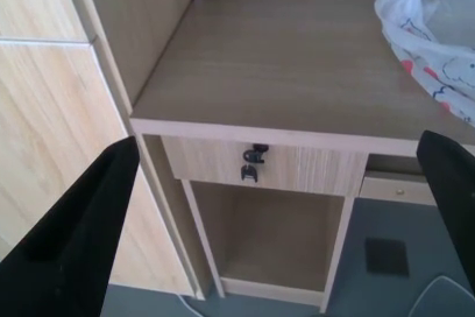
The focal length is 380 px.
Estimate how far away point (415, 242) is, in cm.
109.9
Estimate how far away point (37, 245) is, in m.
0.087
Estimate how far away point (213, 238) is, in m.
0.845
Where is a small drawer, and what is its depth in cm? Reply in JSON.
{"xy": [306, 169], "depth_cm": 54.6}
